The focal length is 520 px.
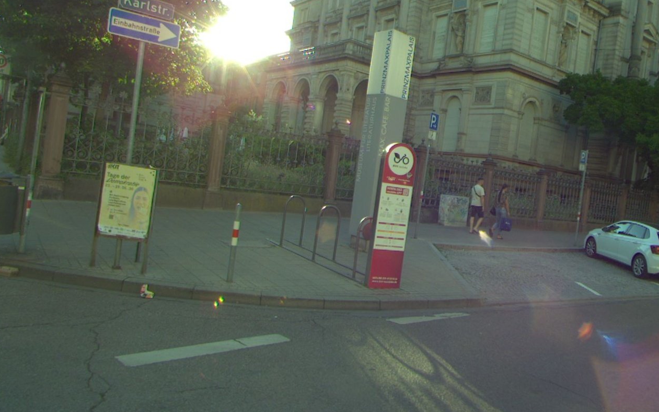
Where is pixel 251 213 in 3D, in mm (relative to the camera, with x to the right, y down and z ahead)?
(-1992, 177, 13864)

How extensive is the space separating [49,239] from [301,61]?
30133 millimetres

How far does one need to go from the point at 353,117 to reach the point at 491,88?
1108cm

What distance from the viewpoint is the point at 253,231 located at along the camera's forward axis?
11.4 m

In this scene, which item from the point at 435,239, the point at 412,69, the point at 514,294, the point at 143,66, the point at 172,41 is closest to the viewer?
the point at 172,41

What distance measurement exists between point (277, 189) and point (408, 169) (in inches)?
293

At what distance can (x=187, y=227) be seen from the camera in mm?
10893

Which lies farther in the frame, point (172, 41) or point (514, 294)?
point (514, 294)

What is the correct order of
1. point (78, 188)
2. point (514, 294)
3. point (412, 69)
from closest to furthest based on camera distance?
point (514, 294) < point (412, 69) < point (78, 188)

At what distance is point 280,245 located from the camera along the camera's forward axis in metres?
10.3

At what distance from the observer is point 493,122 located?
27993 mm

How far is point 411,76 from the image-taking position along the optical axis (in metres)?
10.2

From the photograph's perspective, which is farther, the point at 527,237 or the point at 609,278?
the point at 527,237

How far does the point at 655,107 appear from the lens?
24.8 meters

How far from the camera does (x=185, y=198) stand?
512 inches

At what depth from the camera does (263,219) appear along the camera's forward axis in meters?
13.5

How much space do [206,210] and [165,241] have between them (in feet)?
13.0

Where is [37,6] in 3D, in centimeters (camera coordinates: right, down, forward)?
(-670, -446, 1278)

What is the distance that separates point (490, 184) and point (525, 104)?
11731mm

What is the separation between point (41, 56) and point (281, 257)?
858 centimetres

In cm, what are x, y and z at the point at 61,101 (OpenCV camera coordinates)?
(-548, -211, 1146)

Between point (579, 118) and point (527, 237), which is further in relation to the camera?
point (579, 118)

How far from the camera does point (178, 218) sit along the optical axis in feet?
38.8
